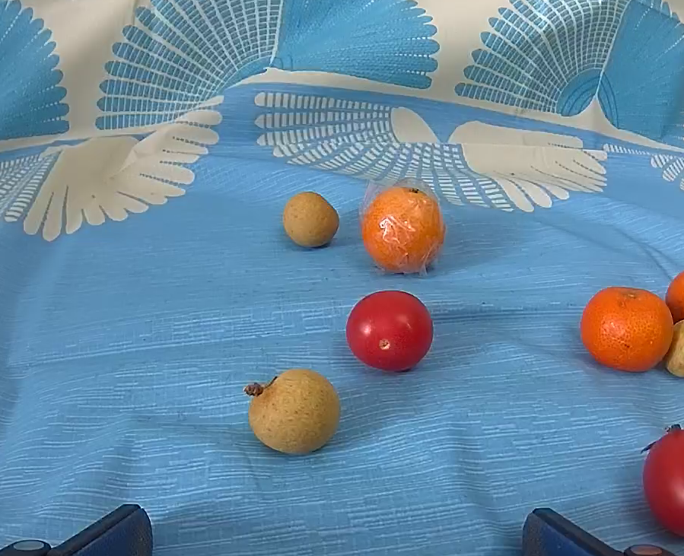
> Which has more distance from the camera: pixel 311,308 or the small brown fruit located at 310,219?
The small brown fruit located at 310,219.
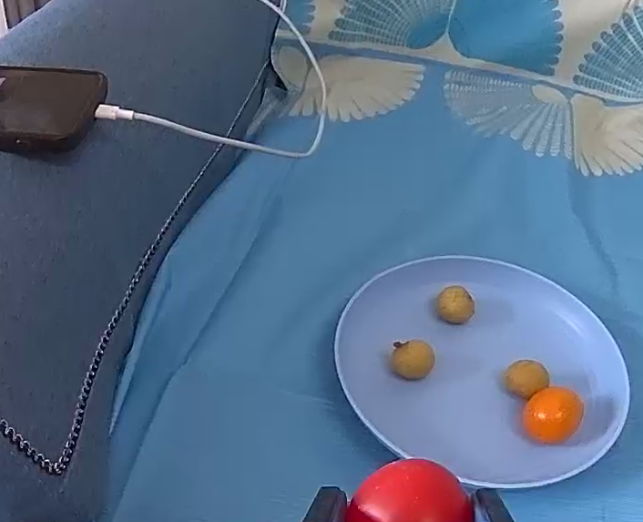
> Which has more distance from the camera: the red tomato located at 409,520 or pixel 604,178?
Pixel 604,178.
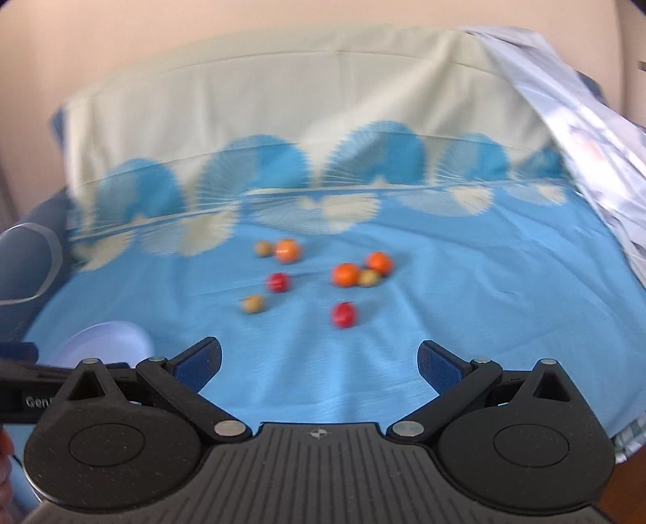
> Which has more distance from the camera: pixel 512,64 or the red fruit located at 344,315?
Pixel 512,64.
